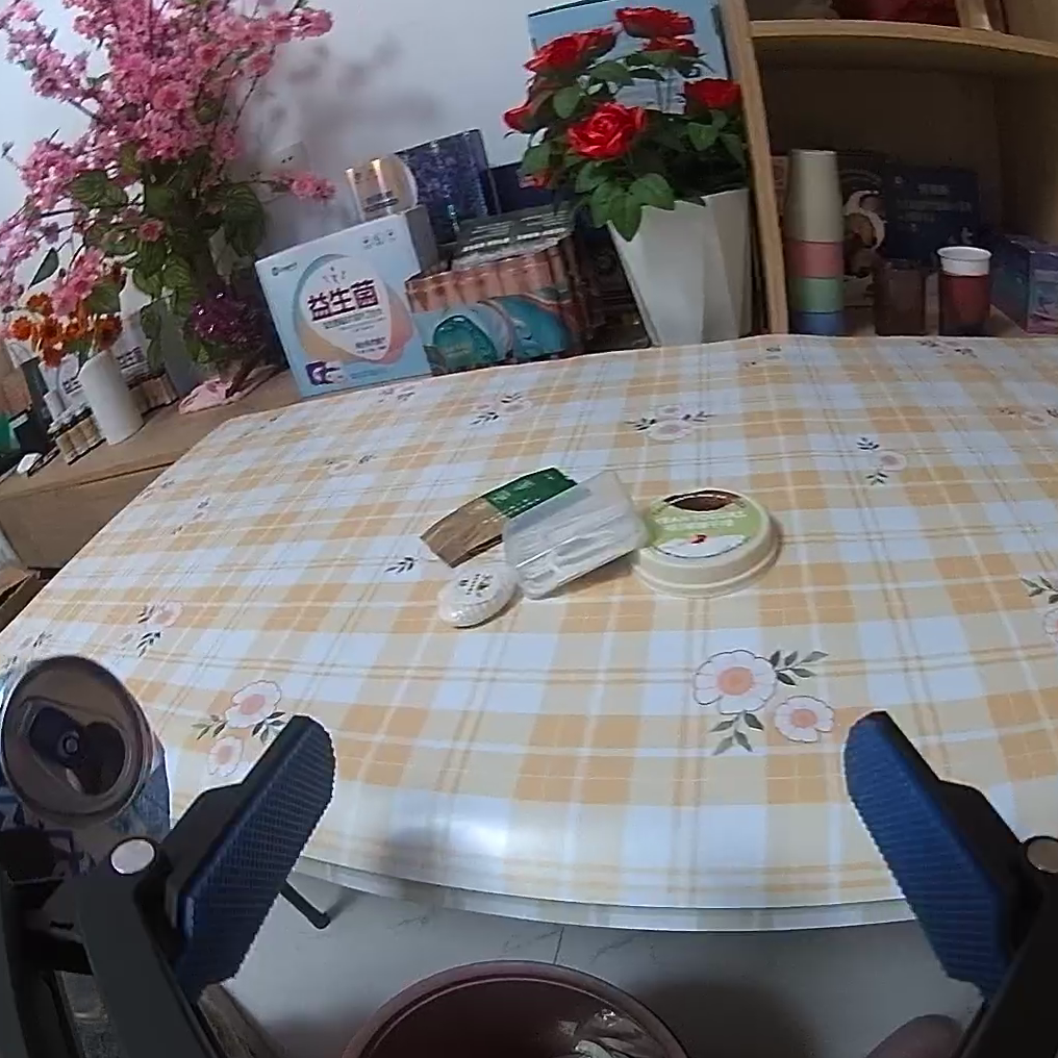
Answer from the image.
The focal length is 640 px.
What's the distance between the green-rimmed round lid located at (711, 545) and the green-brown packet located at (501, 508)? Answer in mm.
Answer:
~157 mm.
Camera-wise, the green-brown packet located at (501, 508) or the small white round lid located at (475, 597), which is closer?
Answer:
The small white round lid.
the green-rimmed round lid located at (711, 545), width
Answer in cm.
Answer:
~7.4 cm.
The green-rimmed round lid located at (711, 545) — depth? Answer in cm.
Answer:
~34.6 cm.
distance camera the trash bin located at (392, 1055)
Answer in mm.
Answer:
~353 mm.
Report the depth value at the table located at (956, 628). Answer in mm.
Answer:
~283 mm.
